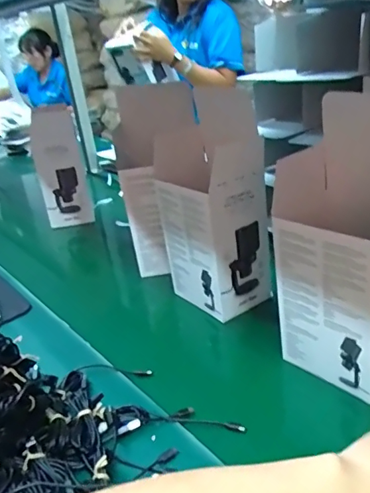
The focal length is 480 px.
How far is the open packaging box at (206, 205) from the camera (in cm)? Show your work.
Opposite edges: (206, 89), (218, 320)
Actual size ≈ 40.0 cm
Size in the image = √((218 − 206)² + (320 − 89)²) = 231 px
Depth = focal length × actual size ÷ size in the image = 480 × 40.0 ÷ 231 = 83.1 cm
